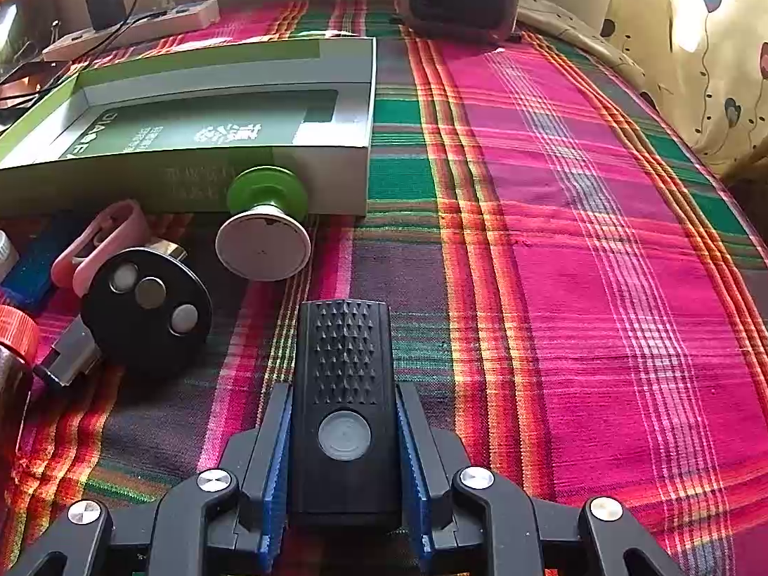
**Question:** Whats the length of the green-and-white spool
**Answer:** Best guess, 1.7 in.

